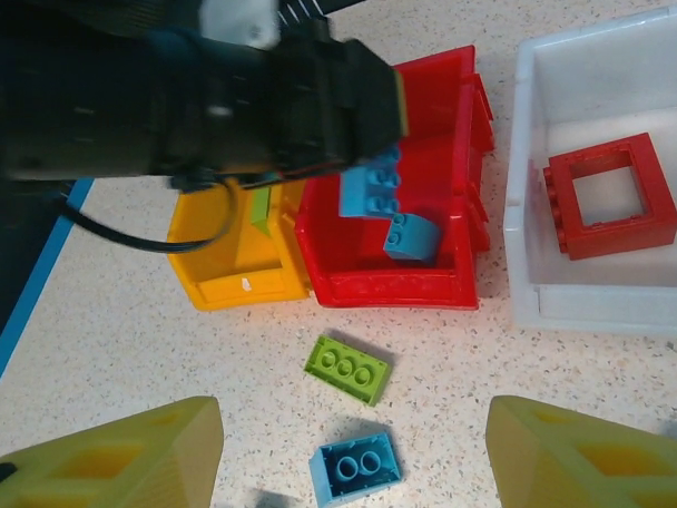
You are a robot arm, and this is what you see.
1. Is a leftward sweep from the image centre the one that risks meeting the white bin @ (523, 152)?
no
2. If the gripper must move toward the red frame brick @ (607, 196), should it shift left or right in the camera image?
right
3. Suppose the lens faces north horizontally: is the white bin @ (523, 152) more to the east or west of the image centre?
east
